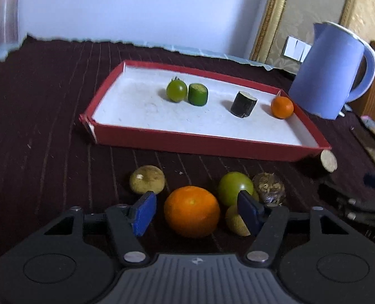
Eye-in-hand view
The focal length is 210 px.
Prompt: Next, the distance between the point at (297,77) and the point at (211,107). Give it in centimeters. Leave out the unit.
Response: 29.0

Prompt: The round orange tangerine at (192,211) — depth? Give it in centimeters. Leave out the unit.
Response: 14.7

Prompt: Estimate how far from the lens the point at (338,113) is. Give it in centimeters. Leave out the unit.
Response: 42.9

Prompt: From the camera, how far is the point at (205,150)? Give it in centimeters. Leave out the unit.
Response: 23.1

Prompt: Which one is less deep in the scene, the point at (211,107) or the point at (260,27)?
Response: point at (211,107)

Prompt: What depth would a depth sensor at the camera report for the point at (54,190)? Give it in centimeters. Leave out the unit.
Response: 16.0

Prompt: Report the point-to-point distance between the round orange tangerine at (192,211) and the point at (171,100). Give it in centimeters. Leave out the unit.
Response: 21.3

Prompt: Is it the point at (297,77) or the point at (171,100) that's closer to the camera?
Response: point at (171,100)

